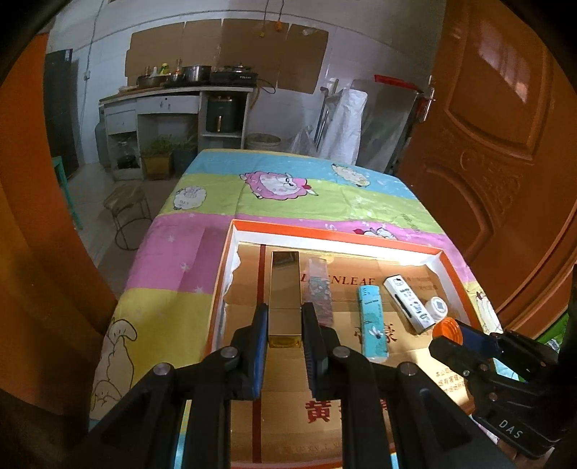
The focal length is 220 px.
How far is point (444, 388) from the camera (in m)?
0.15
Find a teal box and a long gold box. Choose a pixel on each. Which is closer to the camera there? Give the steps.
Teal box: at (371, 321), depth ≈ 18.8 cm
Long gold box: at (285, 288), depth ≈ 12.6 cm
Depths: 12.6 < 18.8
Closer to the camera: long gold box
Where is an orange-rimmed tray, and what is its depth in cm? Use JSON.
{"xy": [338, 236], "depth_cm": 25.3}
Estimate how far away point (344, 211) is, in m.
0.35
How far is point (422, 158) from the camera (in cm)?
79.7
